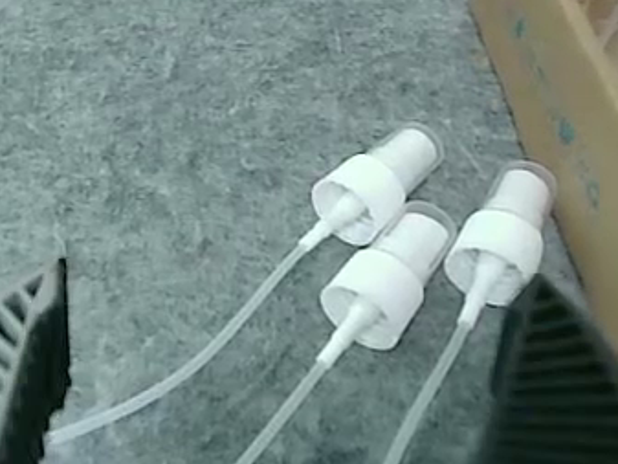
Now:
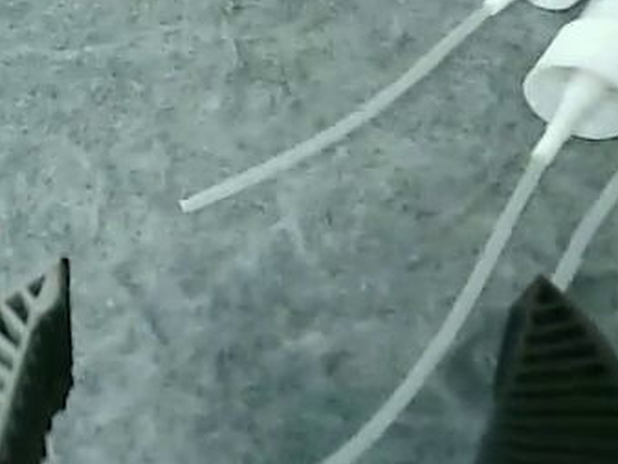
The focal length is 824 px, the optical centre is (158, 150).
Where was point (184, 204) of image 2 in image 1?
hidden
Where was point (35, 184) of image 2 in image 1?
out of view
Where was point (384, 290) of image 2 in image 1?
out of view
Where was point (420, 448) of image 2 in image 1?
out of view
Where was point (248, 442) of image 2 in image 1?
out of view
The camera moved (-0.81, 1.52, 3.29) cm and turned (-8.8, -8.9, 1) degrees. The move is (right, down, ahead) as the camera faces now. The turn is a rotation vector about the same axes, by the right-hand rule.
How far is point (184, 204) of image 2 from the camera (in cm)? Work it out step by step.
In image 1: hidden, so can't triangulate
Depth by eye ≈ 17.5 cm
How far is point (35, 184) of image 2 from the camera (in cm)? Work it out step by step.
In image 1: out of view, so can't triangulate
Depth by eye ≈ 18.4 cm
